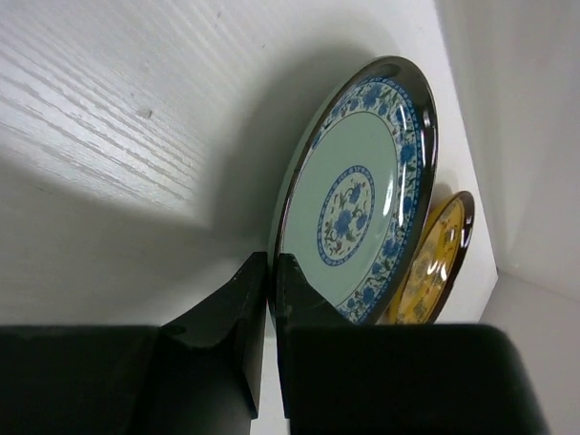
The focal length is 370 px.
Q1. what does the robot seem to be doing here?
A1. picking up or placing a plate

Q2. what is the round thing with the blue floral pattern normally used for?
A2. serving or eating food

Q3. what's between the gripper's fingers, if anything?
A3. the rim of a blue-patterned plate

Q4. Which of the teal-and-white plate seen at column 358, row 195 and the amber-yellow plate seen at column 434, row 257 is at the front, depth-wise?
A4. the teal-and-white plate

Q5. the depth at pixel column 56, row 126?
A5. 9.3 centimetres

